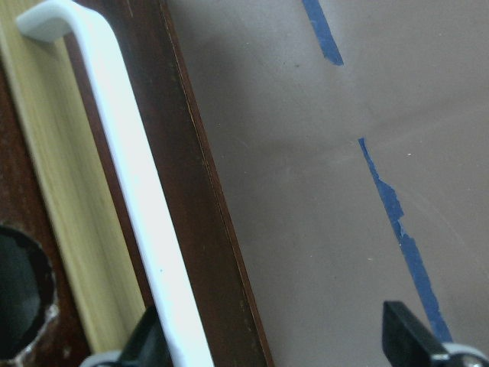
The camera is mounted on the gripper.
Input: Robot, how far up or down in your own frame do you need to shift to line up with the white handle at pixel (129, 169)?
[1] 6.7 cm up
[2] 6.7 cm down
Output: [1]
Input: Camera view: the white handle at pixel (129, 169) left or right of the gripper?
[1] right
[2] left
Output: [2]
Input: what depth is the white handle at pixel (129, 169) at
[1] 6.0 cm
[2] 11.0 cm
Output: [2]
